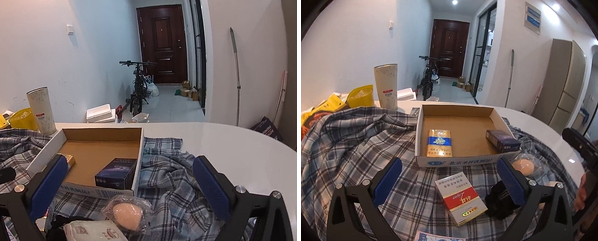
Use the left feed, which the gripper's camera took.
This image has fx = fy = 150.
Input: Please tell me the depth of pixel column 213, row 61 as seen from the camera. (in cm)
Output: ~124 cm.
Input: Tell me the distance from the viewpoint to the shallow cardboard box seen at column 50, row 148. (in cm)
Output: ~33 cm.
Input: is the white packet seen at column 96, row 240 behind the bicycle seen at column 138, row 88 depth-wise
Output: No.
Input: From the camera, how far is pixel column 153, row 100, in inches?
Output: ~120 in.
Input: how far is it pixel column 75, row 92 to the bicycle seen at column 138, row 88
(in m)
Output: ~1.33 m.
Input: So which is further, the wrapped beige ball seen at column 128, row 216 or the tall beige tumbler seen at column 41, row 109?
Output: The tall beige tumbler.
